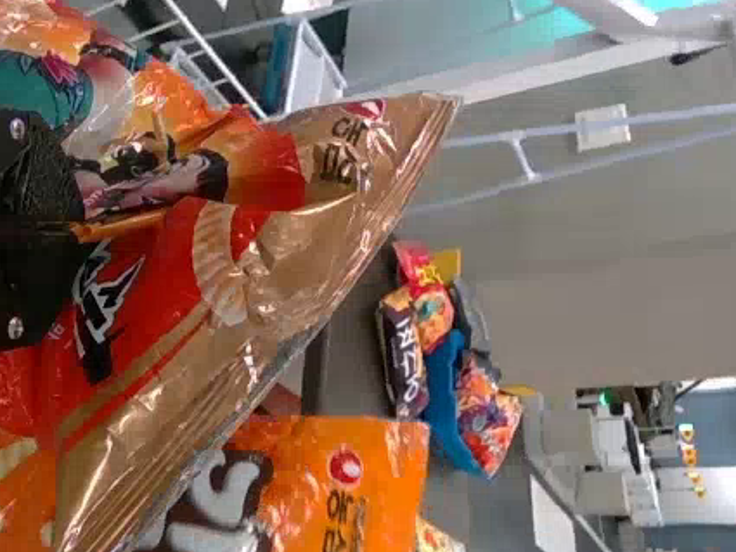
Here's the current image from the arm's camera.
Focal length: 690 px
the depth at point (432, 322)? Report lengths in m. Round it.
1.3
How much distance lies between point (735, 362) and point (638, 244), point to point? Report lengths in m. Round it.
0.6
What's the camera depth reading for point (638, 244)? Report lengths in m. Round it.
1.5
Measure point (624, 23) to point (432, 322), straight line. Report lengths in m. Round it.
1.0
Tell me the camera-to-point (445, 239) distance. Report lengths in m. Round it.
1.7
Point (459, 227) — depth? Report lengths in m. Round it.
1.7
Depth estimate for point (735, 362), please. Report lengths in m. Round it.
1.9
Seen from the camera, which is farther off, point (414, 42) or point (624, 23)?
point (414, 42)
